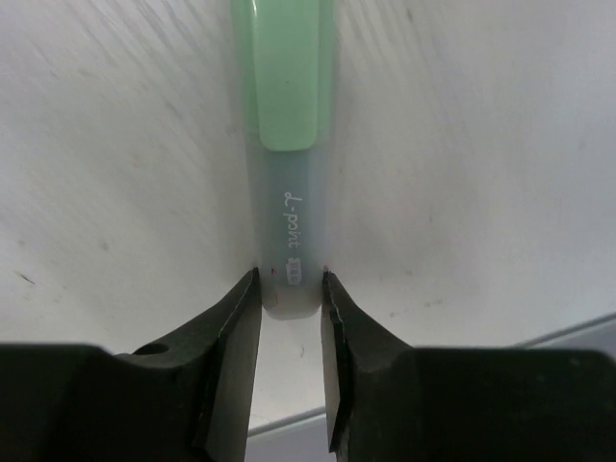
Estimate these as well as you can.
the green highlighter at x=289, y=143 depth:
10.1 cm
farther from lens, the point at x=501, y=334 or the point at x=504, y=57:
the point at x=501, y=334
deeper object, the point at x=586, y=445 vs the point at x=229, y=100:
the point at x=229, y=100
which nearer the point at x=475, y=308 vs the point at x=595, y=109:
the point at x=595, y=109
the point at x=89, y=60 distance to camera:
9.5 cm
